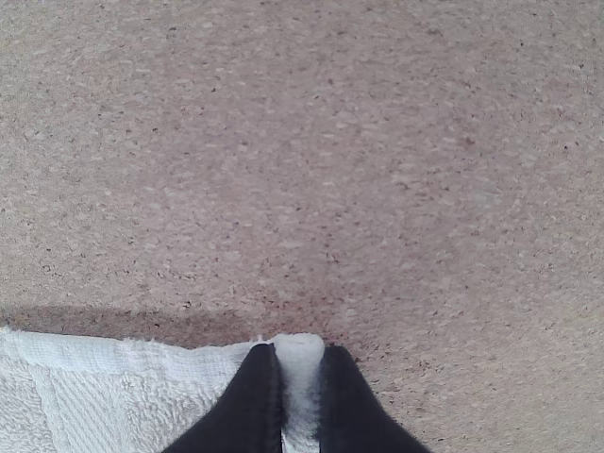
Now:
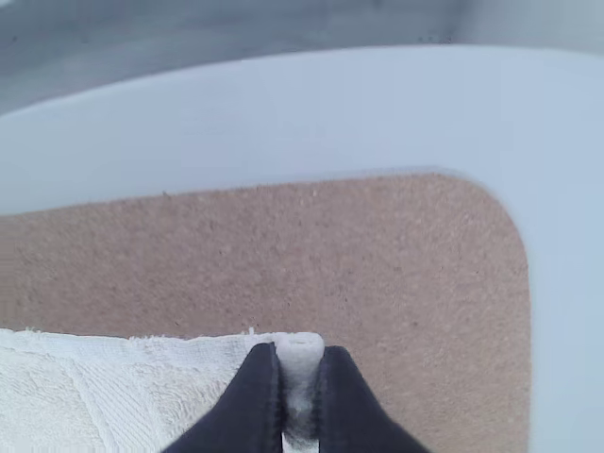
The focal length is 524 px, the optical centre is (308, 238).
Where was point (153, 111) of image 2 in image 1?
out of view
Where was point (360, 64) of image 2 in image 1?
out of view
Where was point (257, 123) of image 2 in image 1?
out of view
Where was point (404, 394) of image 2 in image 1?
[437, 285]
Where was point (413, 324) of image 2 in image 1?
[464, 145]
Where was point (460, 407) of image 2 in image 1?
[534, 317]
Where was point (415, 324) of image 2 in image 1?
[468, 145]
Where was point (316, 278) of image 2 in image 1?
[273, 43]
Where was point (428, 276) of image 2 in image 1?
[495, 58]
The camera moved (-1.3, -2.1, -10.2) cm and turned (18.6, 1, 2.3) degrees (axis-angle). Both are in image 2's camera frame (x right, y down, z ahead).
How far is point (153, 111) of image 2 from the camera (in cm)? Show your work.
Match in image 1: out of view, so can't triangulate
Depth by eye ≈ 21.8 cm
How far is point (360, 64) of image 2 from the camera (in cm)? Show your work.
Match in image 1: out of view, so can't triangulate
Depth by eye ≈ 21.6 cm
